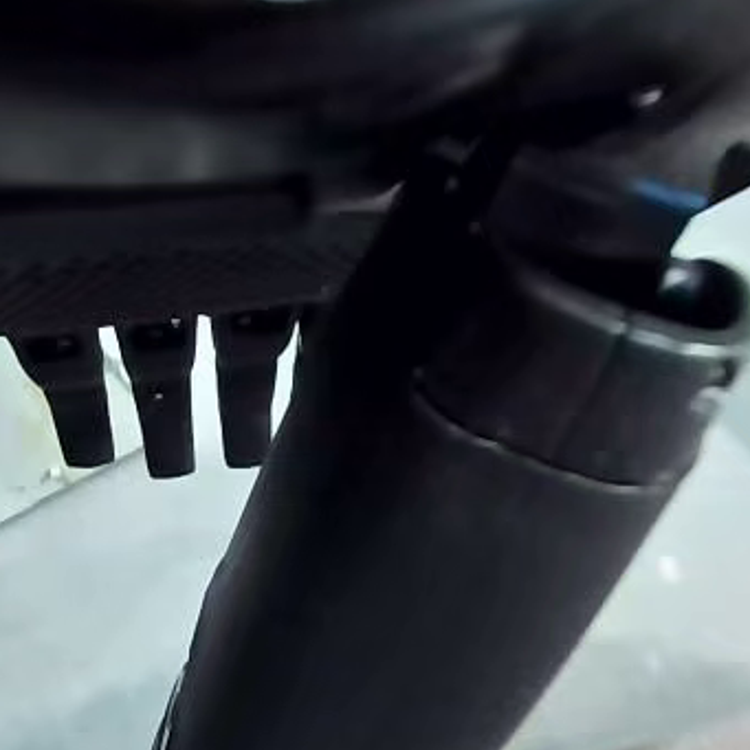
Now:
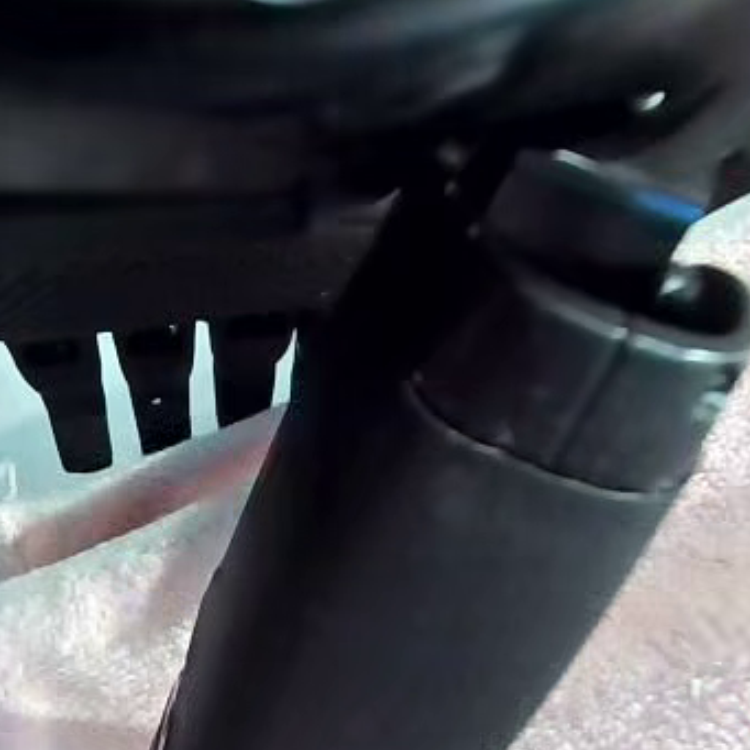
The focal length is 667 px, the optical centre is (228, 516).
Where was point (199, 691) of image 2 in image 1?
on the gripper
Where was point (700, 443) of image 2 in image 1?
on the gripper
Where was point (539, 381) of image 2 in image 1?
on the gripper
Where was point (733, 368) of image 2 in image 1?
on the gripper
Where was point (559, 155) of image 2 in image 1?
on the gripper
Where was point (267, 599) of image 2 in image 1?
on the gripper
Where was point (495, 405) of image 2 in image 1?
on the gripper
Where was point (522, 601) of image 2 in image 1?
on the gripper
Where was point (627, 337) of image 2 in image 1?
on the gripper
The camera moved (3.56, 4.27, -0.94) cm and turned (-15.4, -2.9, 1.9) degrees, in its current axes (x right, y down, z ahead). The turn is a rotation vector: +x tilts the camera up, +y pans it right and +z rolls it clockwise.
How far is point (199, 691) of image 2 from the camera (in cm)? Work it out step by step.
Same point in image 1: it moves with the camera, so can't triangulate
Estimated depth ≈ 7.2 cm
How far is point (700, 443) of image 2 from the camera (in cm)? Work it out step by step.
Same point in image 1: it moves with the camera, so can't triangulate
Estimated depth ≈ 5.2 cm
